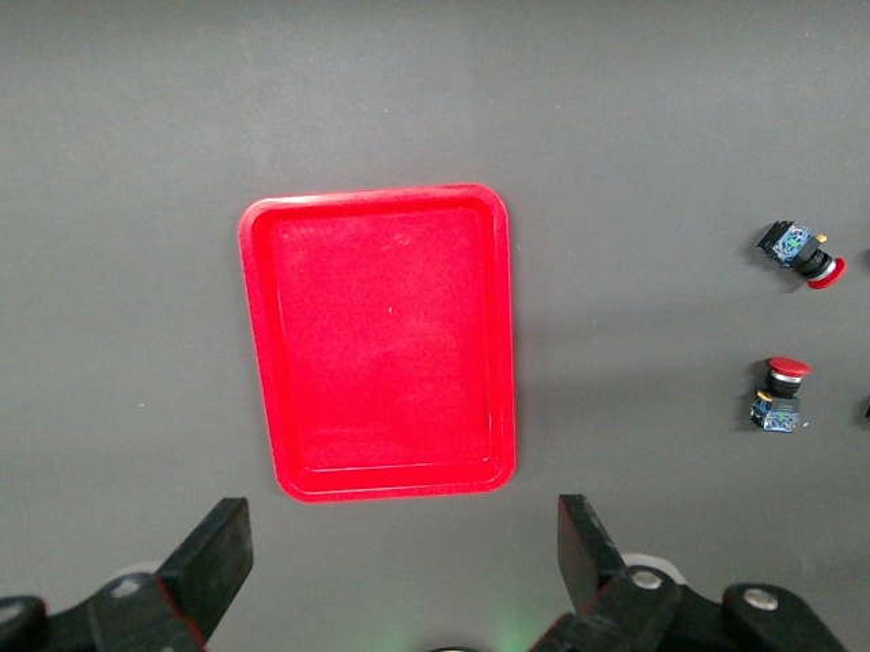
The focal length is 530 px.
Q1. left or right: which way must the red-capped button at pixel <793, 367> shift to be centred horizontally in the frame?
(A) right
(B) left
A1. (B)

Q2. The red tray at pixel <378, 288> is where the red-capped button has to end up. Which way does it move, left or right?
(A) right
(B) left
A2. (B)

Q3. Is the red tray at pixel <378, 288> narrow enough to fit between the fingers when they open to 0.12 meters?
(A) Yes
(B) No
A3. (B)

